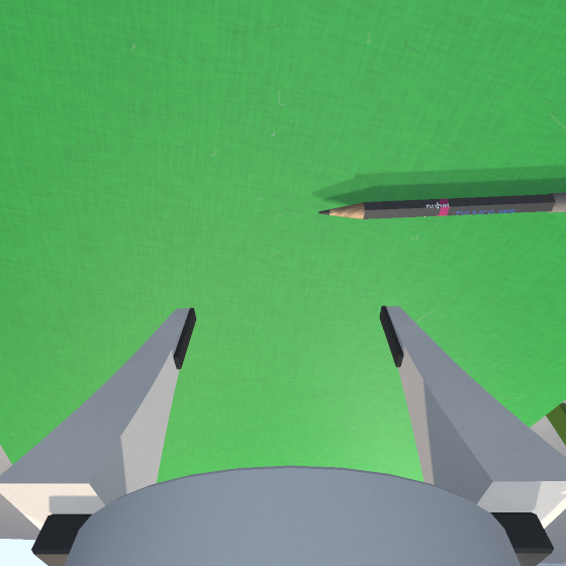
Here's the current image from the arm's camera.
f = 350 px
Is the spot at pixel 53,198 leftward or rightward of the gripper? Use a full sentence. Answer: In this image, the spot at pixel 53,198 sits on the gripper's left.
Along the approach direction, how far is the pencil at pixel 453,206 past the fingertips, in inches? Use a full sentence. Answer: Counting only the direction the gripper points, the pencil at pixel 453,206 is ahead of the jaw tips by 3.6 inches.
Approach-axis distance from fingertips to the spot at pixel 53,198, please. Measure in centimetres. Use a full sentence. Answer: Moving straight along its axis, the tool tip reaches the level of the spot at pixel 53,198 after 9.8 centimetres.
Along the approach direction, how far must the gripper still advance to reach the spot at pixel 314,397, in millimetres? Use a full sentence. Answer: Counting only the direction the gripper points, the spot at pixel 314,397 is ahead of the jaw tips by 112 millimetres.
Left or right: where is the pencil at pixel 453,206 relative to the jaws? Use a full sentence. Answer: Relative to my fingers, the pencil at pixel 453,206 is on my right.
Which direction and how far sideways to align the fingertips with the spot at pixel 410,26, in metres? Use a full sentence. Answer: The horizontal offset in the image from the tool tip to the spot at pixel 410,26 is 0.053 metres to the right.
